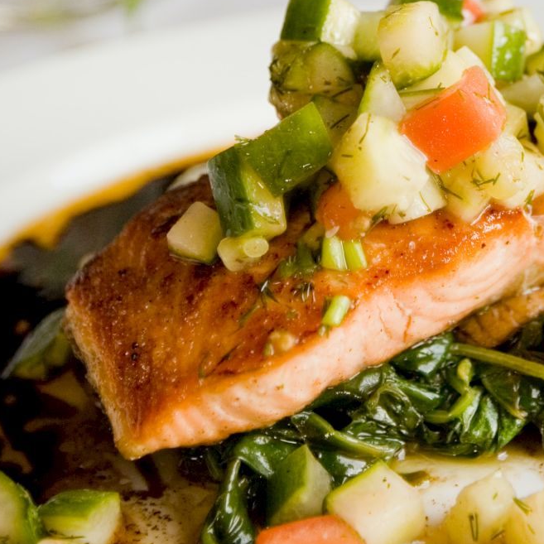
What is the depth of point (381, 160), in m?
0.48
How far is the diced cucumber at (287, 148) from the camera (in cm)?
48.5
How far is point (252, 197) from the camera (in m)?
0.49
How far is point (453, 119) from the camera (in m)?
0.49
